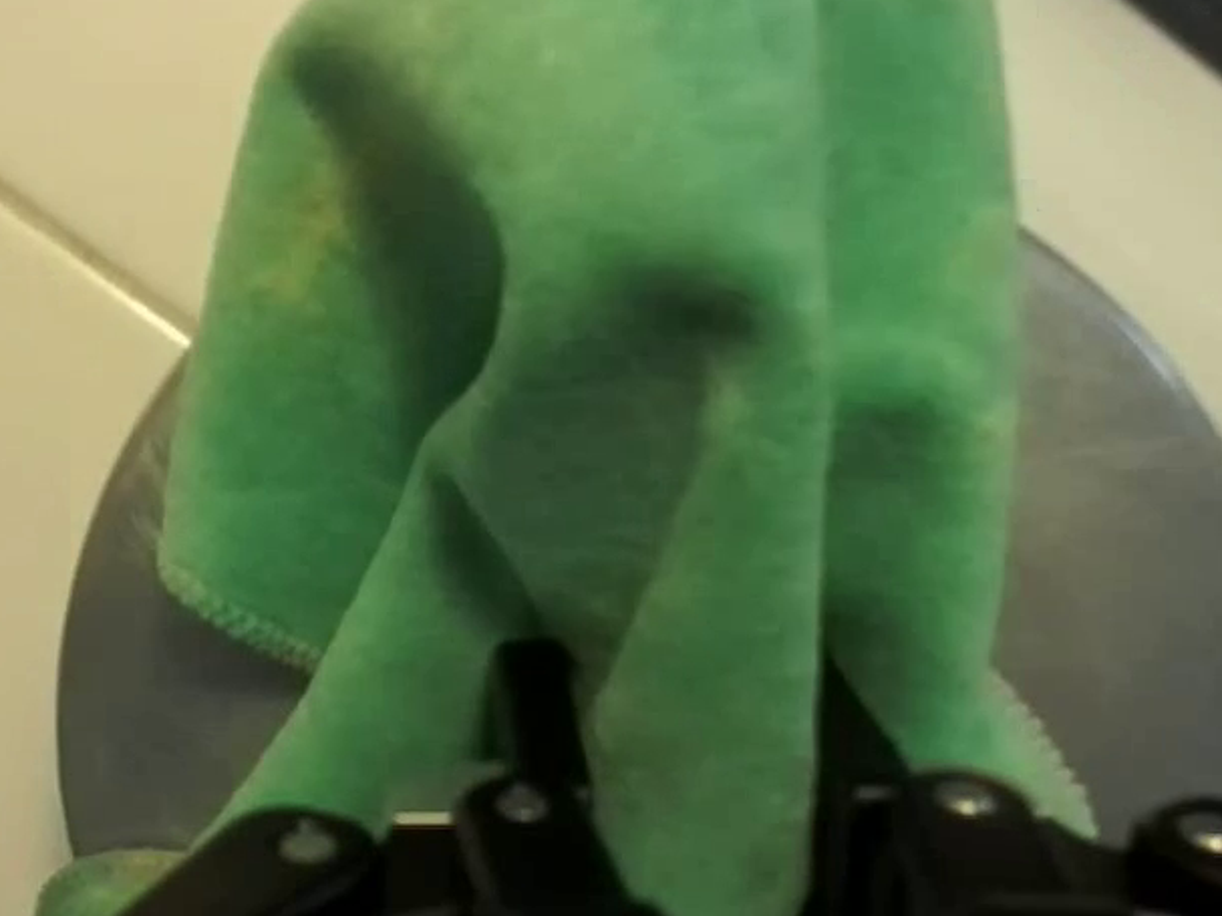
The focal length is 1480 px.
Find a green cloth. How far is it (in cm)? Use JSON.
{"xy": [602, 411], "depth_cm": 14.5}
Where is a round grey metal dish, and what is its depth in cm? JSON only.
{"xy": [174, 723], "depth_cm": 21.8}
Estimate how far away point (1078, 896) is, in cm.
10.9
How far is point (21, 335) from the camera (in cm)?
24.1
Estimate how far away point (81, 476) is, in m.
0.245
